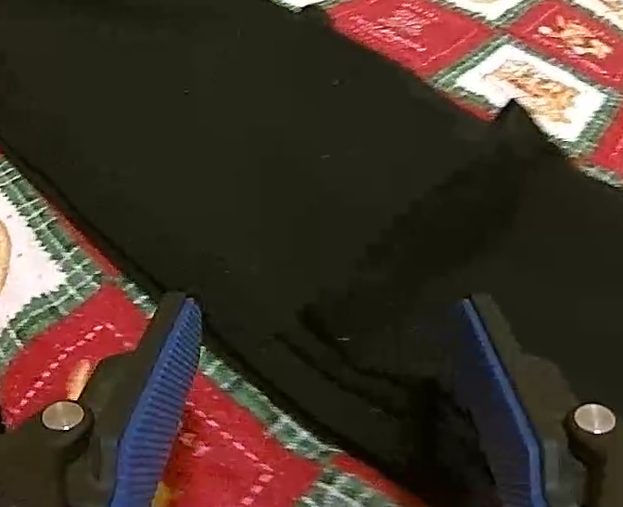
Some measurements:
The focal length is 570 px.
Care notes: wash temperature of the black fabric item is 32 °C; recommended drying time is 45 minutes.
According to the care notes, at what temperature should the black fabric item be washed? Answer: 32 °C
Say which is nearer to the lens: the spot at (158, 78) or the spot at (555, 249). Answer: The spot at (555, 249) is in front.
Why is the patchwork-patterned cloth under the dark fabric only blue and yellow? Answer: It isn't; the patchwork cloth is mainly red, white and green.
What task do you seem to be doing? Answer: Handling or folding a garment
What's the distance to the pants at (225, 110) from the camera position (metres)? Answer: Close to 0.232 m.
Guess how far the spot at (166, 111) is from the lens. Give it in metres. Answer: Somewhere near 0.230 m.
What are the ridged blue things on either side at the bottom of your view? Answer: Gripper finger pads
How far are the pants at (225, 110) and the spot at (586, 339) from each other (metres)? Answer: Around 0.164 m.
